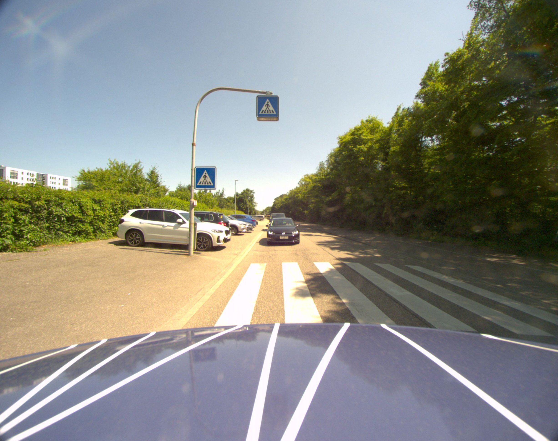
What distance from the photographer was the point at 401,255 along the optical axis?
9.44 m

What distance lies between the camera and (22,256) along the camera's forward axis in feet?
20.7

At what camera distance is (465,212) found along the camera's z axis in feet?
41.7

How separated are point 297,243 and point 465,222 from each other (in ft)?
35.1

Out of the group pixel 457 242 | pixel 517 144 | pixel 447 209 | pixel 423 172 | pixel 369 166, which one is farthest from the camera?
pixel 369 166

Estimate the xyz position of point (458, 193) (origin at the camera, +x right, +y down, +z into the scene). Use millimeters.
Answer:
(9241, -1409, 10719)

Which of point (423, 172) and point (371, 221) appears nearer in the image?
point (423, 172)

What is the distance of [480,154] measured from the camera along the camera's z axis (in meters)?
9.81

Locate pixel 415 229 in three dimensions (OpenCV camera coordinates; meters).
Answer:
(10.30, 0.68, 15.69)

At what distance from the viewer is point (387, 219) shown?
826 inches

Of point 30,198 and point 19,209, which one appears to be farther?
point 30,198

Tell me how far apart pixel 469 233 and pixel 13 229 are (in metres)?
19.8

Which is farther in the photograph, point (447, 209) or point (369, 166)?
point (369, 166)

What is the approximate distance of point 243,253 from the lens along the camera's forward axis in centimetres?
925

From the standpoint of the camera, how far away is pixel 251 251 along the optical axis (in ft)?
32.8

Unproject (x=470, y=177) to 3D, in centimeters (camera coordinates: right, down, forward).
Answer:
(1109, -249, 1207)

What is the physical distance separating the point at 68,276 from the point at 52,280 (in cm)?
32

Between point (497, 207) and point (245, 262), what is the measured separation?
12440 mm

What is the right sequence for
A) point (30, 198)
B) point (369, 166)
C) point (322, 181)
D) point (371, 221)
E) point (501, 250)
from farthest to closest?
point (322, 181)
point (371, 221)
point (369, 166)
point (501, 250)
point (30, 198)

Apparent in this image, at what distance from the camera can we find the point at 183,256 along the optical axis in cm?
781

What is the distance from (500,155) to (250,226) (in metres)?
16.1

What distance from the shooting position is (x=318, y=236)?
1795 cm

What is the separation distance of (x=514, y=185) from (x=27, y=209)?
64.6ft
